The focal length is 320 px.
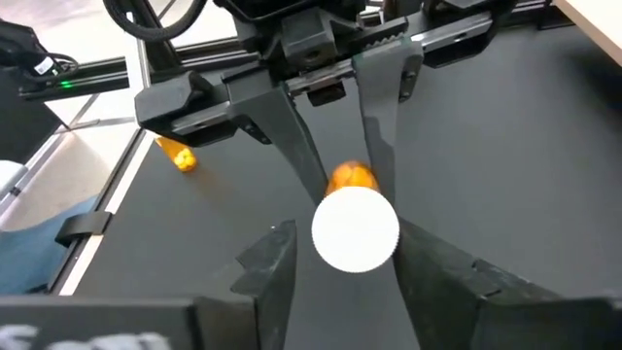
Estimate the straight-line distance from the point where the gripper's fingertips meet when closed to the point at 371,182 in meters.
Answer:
0.03

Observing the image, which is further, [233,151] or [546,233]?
[233,151]

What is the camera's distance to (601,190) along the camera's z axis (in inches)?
9.60

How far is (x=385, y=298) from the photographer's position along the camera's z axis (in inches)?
8.86

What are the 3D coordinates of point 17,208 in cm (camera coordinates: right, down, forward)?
(-155.6, 17.0, 164.7)

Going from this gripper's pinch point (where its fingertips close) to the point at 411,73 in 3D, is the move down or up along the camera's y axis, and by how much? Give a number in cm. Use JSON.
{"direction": "up", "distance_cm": 6.5}

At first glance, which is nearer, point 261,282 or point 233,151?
point 261,282

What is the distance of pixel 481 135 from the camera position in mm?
300

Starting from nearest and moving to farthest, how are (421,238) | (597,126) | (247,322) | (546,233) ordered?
1. (247,322)
2. (421,238)
3. (546,233)
4. (597,126)

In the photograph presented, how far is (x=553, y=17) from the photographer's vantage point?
38.7cm

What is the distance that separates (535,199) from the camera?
249 mm

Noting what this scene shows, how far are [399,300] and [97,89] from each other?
1.815ft

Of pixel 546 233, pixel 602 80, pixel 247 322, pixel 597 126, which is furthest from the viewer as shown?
pixel 602 80

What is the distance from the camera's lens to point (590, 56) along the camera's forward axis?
0.34 m

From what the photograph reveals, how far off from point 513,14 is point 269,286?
1.574 ft

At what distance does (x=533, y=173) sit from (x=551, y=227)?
0.05 m

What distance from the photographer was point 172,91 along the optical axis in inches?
5.61

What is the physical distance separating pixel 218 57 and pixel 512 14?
0.40 m

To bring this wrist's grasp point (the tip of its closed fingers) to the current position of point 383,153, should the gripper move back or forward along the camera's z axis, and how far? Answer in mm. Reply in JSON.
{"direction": "forward", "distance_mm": 30}

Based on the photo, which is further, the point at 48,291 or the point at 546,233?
the point at 48,291

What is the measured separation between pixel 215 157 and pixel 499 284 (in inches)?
12.94

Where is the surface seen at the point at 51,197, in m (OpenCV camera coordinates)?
(-1.382, 0.114, 1.646)

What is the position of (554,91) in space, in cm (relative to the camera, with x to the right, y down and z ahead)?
(24.7, -8.6, 31.7)

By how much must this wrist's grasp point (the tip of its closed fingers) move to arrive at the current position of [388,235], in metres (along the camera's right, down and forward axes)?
(0.011, -0.002, -0.022)

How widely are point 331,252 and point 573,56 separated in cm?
41.1

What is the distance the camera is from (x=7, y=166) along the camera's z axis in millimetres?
537

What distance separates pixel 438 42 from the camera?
5.85 inches
